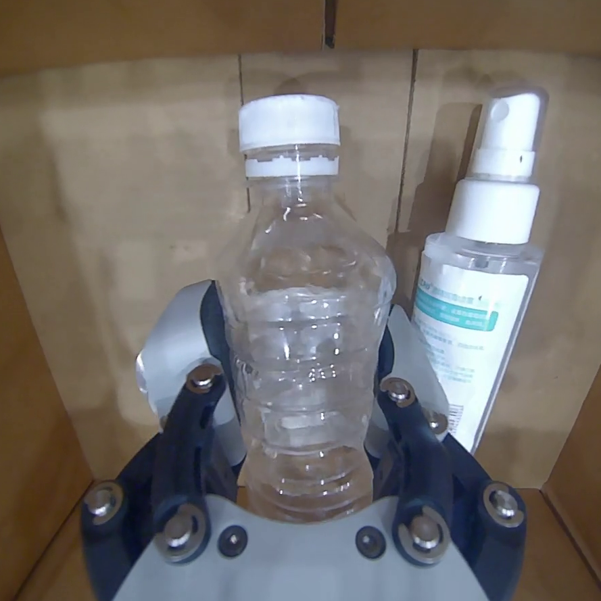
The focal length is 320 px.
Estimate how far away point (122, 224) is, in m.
0.145
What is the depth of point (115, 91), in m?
0.122
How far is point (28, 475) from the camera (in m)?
0.159
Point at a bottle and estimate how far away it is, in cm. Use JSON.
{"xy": [307, 286], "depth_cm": 9.2}
